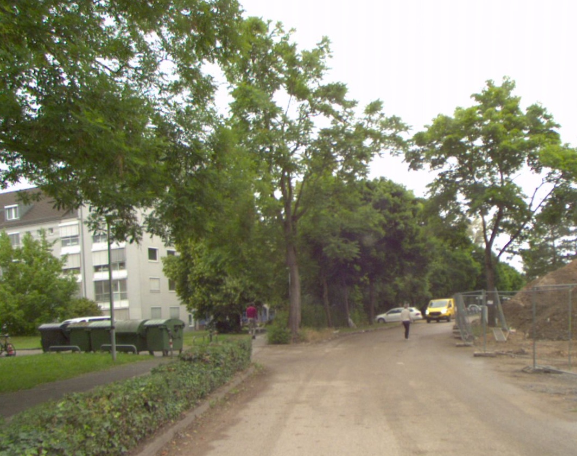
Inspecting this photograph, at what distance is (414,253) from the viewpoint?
34.5 metres

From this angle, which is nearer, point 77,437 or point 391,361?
point 77,437

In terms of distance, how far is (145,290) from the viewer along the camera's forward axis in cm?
5083

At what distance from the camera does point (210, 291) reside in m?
37.0

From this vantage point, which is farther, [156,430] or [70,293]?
[70,293]

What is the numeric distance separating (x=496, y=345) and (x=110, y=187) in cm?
1675

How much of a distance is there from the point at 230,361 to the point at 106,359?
30.1 ft

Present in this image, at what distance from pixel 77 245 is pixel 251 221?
48731 millimetres

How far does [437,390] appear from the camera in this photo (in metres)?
9.45

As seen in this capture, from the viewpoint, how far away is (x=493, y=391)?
9041mm

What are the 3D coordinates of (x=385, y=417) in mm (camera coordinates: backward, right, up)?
(-7318, 1549, -2974)

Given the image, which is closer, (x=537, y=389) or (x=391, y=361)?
(x=537, y=389)

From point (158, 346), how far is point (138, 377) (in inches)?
235

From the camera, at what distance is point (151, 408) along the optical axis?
5632 mm

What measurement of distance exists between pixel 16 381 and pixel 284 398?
716cm

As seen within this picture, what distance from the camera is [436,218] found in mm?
22702

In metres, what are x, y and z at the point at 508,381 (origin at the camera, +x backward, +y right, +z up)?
(-10.11, 4.89, -3.34)

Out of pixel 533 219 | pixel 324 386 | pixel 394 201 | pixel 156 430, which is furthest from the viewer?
pixel 394 201

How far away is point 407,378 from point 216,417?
5.51 metres

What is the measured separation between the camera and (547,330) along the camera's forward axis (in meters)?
19.6

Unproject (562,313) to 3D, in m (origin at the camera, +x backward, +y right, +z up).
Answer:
(-20.42, 12.09, -3.68)

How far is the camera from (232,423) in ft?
24.0

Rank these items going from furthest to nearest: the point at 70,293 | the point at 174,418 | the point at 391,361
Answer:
the point at 70,293, the point at 391,361, the point at 174,418
